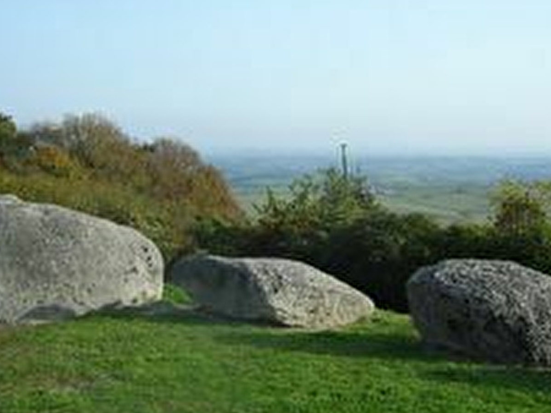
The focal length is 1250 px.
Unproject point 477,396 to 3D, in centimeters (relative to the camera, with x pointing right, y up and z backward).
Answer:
(203, -191, -1253)

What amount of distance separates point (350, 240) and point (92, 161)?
28.2 meters

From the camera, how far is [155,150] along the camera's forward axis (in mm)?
51413

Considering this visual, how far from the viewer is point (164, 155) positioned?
50622mm

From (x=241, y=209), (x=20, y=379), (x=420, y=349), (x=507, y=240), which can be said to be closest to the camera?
(x=20, y=379)

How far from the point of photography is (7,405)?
454 inches

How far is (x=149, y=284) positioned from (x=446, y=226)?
5.84 m

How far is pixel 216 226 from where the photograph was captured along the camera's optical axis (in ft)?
83.6

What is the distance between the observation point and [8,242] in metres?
18.0

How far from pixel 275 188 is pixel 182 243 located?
6.44 metres

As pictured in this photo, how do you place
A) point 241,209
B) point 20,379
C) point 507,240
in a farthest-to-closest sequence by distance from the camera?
1. point 241,209
2. point 507,240
3. point 20,379

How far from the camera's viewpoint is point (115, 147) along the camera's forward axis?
4888 centimetres

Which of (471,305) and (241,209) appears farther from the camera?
(241,209)

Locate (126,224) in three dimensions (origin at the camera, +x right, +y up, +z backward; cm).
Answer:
(-291, -35, -2448)

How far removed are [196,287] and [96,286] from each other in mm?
1454

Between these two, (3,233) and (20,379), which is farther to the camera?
(3,233)

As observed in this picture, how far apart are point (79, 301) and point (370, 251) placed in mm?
5549

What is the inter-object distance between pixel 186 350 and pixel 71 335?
6.60 ft

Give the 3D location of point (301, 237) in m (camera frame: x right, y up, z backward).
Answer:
(0.48, -0.57, -23.21)

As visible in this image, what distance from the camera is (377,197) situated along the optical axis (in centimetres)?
3319

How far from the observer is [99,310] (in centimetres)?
1814

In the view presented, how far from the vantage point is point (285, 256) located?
907 inches

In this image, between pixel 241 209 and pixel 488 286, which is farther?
pixel 241 209
